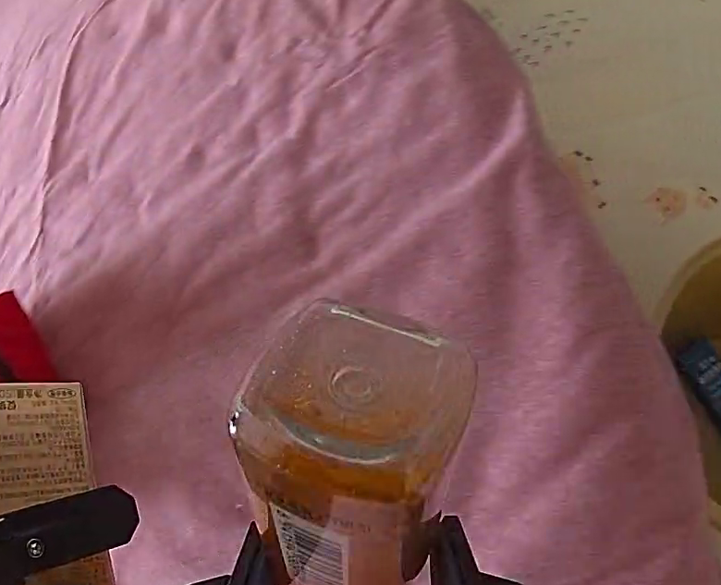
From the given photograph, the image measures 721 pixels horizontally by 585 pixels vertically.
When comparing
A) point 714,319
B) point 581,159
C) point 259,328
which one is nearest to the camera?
point 259,328

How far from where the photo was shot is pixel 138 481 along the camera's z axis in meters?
0.297

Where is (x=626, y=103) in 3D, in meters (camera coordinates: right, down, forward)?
(0.435, -0.330, 0.837)

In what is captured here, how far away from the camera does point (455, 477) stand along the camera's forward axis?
231mm

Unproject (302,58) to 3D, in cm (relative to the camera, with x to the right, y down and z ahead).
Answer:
(-4.0, -16.8, 38.0)

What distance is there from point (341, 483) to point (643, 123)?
92.6cm

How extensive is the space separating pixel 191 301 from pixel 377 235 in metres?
0.121

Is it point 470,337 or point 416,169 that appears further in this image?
point 416,169

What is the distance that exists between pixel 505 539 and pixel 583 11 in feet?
3.427

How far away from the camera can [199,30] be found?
45.5 cm

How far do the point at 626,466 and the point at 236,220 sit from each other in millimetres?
257

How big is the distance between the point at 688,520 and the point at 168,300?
1.018 feet

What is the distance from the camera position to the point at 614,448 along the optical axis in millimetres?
210

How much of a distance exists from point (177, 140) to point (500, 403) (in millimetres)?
306

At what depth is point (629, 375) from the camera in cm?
22.5

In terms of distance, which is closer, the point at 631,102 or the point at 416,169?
the point at 416,169

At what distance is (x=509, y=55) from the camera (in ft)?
1.139

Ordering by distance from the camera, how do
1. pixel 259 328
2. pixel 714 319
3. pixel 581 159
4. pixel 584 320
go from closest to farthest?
pixel 584 320, pixel 259 328, pixel 714 319, pixel 581 159

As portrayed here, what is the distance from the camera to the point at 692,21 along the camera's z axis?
84.4 cm

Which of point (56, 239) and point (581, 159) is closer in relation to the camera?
point (56, 239)

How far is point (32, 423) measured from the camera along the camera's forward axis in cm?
15.6

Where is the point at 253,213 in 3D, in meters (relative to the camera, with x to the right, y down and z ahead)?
(-0.064, -0.049, 0.340)

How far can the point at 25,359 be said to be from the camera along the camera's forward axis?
13.16 inches
